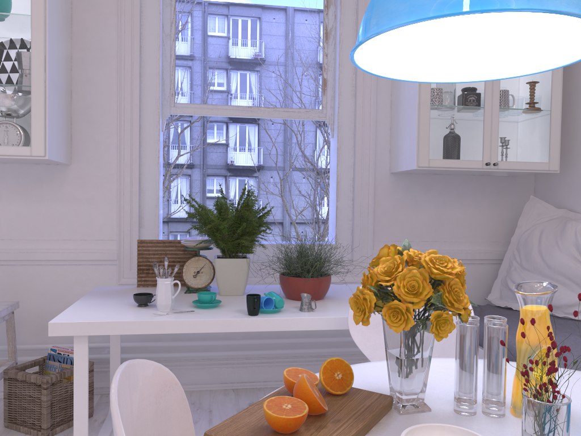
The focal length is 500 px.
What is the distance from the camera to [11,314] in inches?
97.3

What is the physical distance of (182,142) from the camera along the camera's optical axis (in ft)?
19.9

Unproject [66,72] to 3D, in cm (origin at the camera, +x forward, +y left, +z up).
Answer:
(261, 116, 75)

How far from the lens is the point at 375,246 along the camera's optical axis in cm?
299

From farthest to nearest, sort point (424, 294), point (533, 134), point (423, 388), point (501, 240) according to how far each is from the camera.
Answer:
1. point (501, 240)
2. point (533, 134)
3. point (423, 388)
4. point (424, 294)

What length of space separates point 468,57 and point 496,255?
6.38 ft

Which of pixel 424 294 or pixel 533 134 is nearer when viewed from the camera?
pixel 424 294

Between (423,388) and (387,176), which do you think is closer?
(423,388)

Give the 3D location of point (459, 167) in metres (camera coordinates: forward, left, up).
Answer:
(2.63, -0.88, 0.27)

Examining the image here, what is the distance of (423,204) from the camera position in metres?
3.03

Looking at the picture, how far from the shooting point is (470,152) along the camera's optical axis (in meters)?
2.64

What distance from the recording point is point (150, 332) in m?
1.82

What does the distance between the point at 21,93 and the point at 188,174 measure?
12.4 feet

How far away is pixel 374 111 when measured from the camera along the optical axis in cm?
295

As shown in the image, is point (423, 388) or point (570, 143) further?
point (570, 143)

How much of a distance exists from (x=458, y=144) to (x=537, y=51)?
52.1 inches

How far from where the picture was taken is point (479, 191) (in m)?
3.08

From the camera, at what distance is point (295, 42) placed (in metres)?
3.03

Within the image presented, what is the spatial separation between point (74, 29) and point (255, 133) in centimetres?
357

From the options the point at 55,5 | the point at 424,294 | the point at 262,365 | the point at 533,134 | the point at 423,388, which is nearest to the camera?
the point at 424,294

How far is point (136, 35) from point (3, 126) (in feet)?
2.85

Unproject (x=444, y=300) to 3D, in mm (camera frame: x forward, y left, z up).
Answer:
(973, -298, -159)

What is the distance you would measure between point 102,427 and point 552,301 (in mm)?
2294
